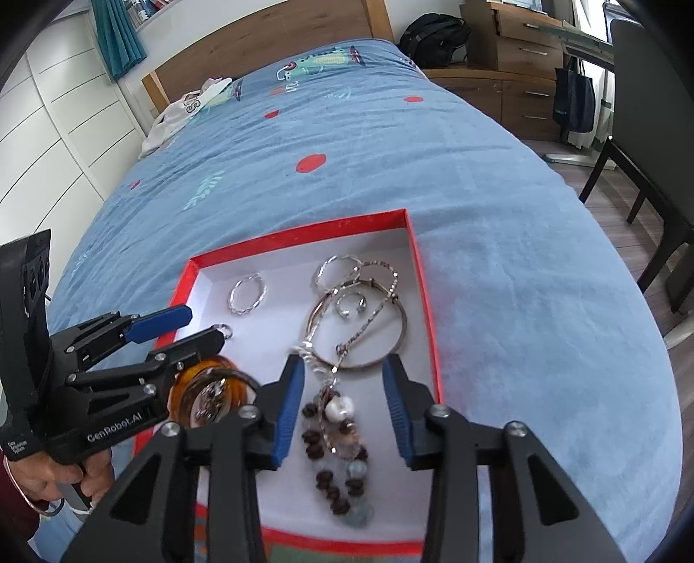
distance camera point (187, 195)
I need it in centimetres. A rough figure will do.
About 39 centimetres

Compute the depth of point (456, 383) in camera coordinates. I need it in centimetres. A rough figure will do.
About 13 centimetres

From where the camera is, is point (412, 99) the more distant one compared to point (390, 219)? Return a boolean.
True

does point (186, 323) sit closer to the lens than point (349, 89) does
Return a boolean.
True

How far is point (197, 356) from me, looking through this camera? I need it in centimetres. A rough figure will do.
About 14 centimetres

